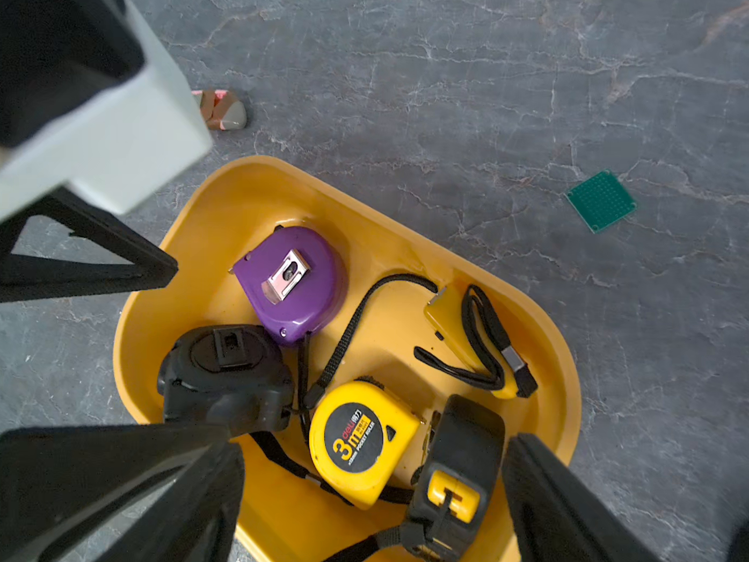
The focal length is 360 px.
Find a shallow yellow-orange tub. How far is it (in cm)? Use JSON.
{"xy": [296, 523], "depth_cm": 19.9}
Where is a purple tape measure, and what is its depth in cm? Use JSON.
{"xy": [292, 276], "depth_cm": 24.1}
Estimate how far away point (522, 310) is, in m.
0.168
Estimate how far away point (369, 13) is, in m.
0.317
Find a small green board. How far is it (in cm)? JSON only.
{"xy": [600, 198], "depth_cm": 22.8}
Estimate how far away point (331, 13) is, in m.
0.330
